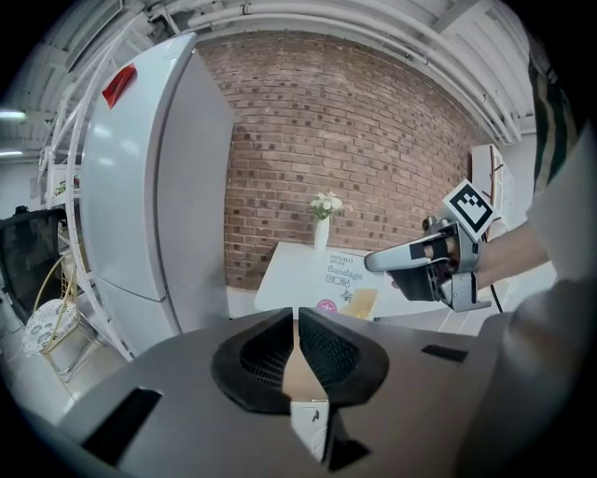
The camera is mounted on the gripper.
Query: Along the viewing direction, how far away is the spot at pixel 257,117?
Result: about 70.9 centimeters
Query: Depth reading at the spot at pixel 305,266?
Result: about 60.7 centimeters
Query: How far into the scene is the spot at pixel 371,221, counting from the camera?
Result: about 90.5 centimeters
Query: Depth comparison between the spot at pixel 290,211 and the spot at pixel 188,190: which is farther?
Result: the spot at pixel 290,211
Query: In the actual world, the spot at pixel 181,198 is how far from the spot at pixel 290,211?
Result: about 59.2 centimeters
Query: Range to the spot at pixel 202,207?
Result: about 55.1 centimeters
